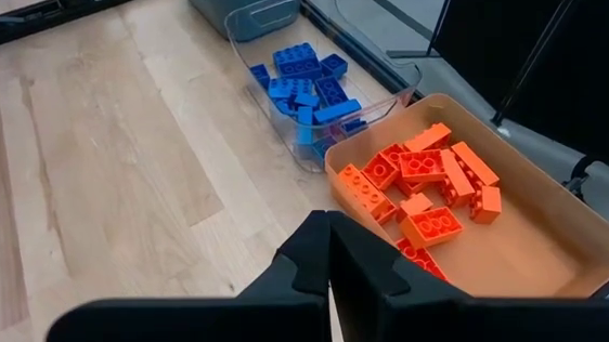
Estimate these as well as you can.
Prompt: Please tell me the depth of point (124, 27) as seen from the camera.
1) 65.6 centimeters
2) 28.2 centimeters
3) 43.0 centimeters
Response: 1

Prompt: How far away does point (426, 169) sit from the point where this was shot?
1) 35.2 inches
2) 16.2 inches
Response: 2

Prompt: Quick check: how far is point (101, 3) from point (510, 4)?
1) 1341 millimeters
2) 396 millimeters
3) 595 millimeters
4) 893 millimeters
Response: 1

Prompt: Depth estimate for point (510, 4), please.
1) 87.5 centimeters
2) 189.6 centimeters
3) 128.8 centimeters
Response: 3

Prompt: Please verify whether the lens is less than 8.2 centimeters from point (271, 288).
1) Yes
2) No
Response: 1

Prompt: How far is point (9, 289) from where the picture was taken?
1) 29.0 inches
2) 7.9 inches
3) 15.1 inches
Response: 3

